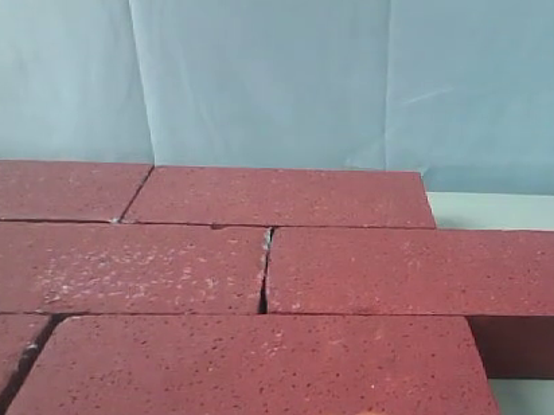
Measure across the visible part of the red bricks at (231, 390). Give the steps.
Actual span: about 23.6 cm
Endpoints: (20, 390), (490, 390)
Span in pixels = 490 - 20 = 470 px
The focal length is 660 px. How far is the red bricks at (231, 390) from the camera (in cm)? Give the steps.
Depth = focal length * actual span / span in pixels = 660 * 23.6 / 470 = 33.1 cm
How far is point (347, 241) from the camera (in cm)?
48.2
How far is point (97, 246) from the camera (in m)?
0.459
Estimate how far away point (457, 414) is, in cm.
33.1
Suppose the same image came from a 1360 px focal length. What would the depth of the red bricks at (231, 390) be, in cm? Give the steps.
Depth = focal length * actual span / span in pixels = 1360 * 23.6 / 470 = 68.3 cm
